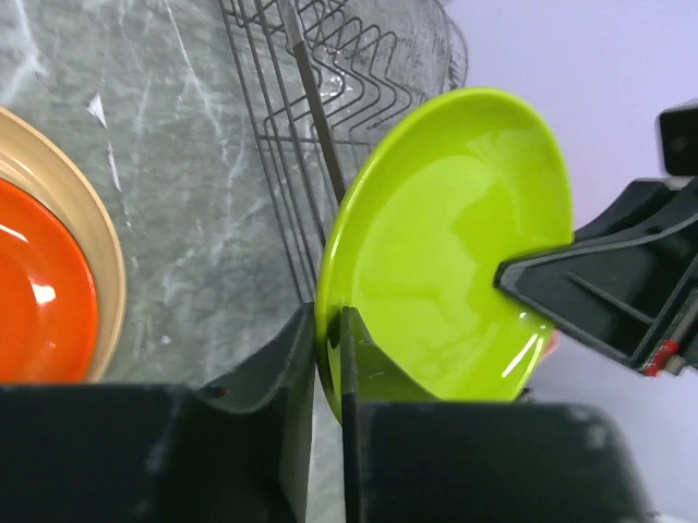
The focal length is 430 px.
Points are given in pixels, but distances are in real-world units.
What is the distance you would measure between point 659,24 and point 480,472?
2.557 feet

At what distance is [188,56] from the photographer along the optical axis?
0.344m

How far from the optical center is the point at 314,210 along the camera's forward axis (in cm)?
41.9

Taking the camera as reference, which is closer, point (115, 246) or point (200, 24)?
point (115, 246)

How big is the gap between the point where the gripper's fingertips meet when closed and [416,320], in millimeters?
49

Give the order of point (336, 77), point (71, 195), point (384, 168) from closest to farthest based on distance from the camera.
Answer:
point (384, 168), point (71, 195), point (336, 77)

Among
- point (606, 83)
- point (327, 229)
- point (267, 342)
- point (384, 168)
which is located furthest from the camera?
point (606, 83)

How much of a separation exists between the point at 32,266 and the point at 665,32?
77.7 cm

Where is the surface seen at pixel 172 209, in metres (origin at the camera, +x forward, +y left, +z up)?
(0.309, 0.127, 0.040)

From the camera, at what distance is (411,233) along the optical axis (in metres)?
0.174

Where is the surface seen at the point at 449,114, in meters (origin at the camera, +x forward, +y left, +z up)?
(0.155, -0.037, 0.054)

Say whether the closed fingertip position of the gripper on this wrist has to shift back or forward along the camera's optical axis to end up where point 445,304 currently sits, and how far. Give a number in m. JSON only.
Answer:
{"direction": "forward", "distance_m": 0.043}

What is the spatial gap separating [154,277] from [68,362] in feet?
0.270

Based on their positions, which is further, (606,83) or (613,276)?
(606,83)

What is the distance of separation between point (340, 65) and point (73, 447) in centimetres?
53.2

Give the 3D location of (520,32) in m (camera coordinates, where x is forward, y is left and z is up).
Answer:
(0.695, -0.285, 0.382)

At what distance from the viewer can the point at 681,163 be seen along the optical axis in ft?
0.833

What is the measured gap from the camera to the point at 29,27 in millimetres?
260

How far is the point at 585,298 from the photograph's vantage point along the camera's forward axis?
208 mm

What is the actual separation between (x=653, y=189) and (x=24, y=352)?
1.120 ft

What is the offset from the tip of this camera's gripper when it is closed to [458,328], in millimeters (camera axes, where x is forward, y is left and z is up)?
(50, -58, -12)

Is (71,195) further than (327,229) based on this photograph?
No

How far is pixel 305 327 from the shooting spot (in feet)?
0.400

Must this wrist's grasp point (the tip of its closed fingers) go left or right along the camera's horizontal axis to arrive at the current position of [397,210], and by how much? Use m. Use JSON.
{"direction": "right", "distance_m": 0.025}

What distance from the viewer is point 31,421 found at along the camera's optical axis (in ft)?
0.111

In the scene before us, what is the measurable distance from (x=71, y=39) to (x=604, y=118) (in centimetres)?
68.2

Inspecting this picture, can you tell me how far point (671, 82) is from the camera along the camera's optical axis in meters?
0.589
